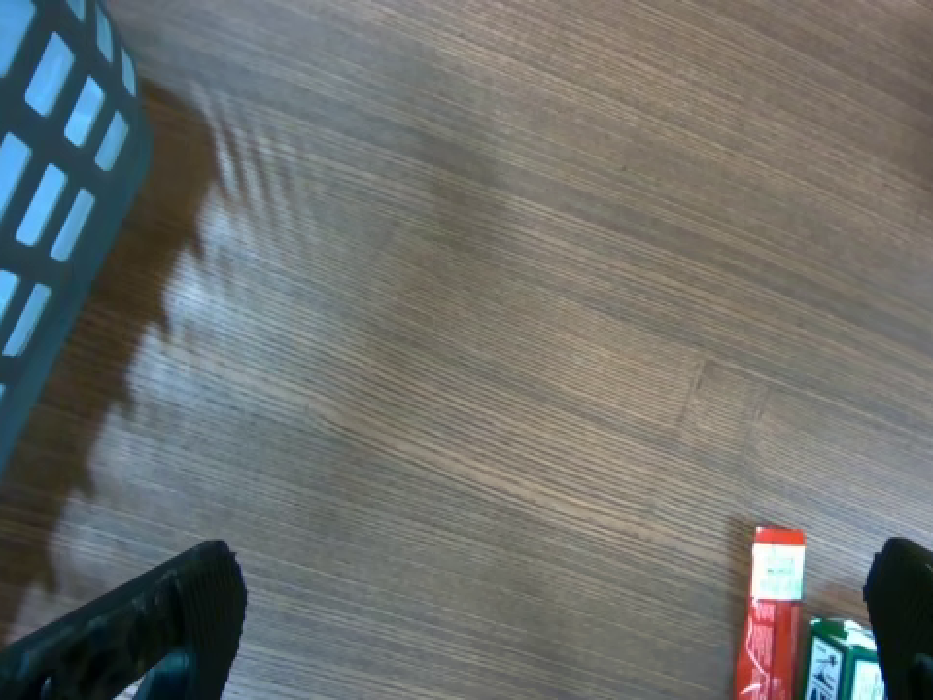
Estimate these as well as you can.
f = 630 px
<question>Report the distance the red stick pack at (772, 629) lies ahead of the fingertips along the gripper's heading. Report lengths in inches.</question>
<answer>6</answer>
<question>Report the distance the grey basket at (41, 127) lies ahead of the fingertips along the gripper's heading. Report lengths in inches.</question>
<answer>5</answer>
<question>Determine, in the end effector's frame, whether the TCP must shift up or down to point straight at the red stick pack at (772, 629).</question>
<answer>down</answer>
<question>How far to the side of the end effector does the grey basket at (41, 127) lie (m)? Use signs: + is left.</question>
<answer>+0.16</answer>
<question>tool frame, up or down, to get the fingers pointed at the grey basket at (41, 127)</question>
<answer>up</answer>
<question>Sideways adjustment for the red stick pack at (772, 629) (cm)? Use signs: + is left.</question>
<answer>-10</answer>
